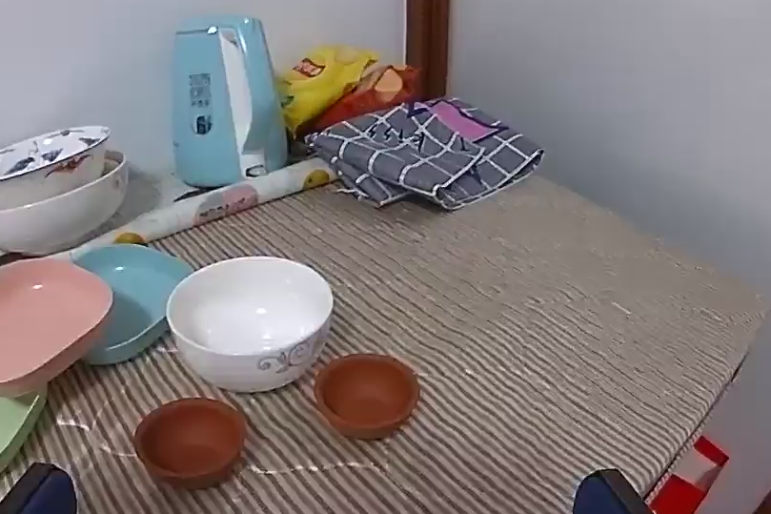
> Is the white bowl at (247, 320) over 16 centimetres wide?
nope
> Hey, how would you shift the blue kettle at (226, 110) so it ends up where the teal plate at (141, 274) is? Use the camera's left/right, up/down and forward/back. (in centimeters)
6.0 centimetres left, then 19.7 centimetres down, then 11.1 centimetres back
> Which way in the image, up or down, should the robot move the blue kettle to put it at the white bowl at (247, 320)?
down
